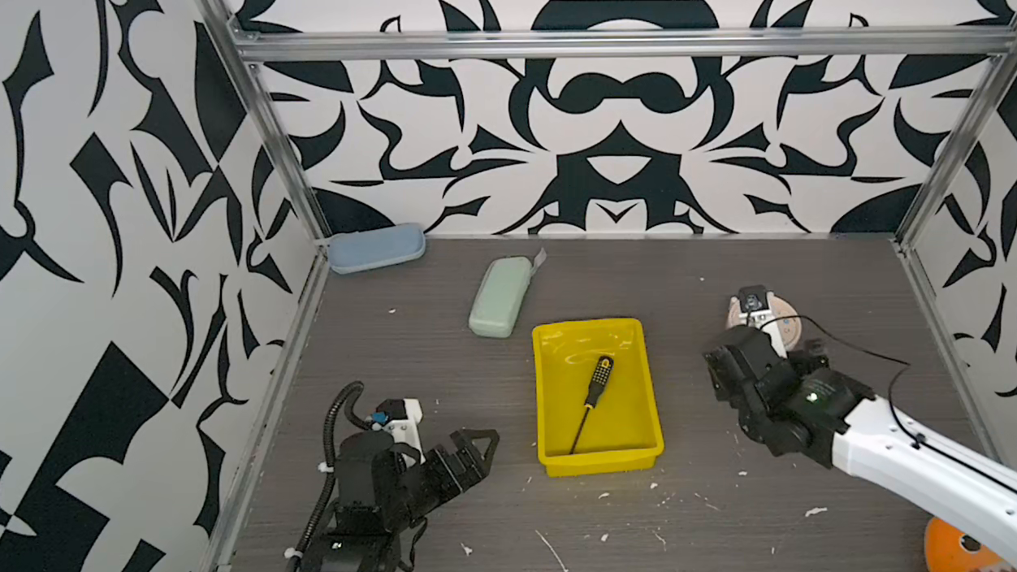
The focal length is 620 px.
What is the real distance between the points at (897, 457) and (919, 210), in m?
0.848
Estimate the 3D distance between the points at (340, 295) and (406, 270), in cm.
13.2
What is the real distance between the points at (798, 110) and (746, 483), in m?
0.635
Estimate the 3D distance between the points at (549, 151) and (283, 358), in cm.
61.5
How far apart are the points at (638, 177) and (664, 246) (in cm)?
15.8
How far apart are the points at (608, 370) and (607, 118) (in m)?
0.440
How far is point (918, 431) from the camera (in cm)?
52.2
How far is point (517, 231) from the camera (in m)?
1.279
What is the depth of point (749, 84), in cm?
103.4
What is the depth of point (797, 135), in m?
1.106
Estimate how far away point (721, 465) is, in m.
0.935
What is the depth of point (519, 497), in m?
0.906
